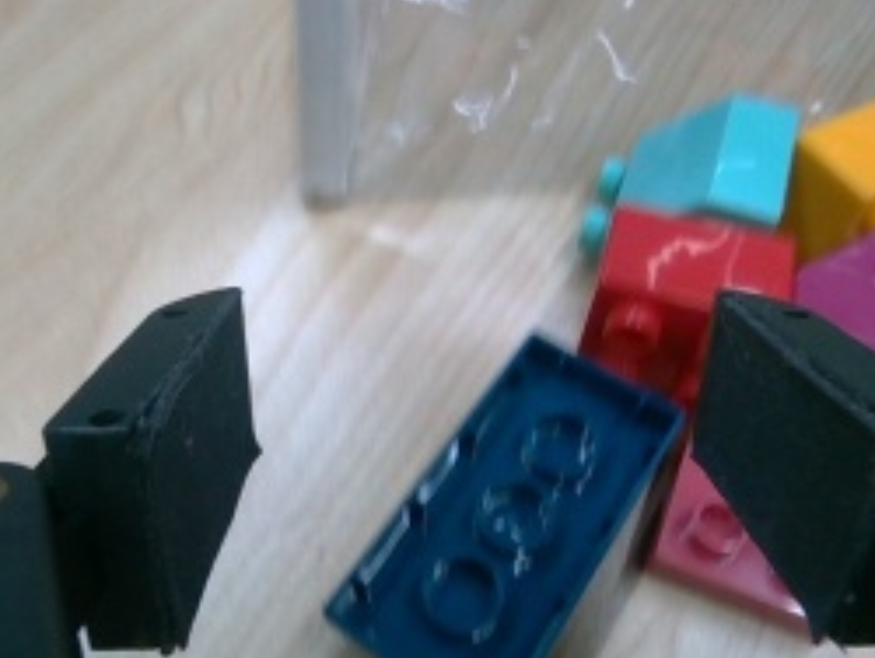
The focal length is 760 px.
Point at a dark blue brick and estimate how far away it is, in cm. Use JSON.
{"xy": [502, 561], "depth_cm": 12.3}
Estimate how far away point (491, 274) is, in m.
0.168
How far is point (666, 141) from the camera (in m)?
0.159
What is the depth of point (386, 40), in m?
0.210
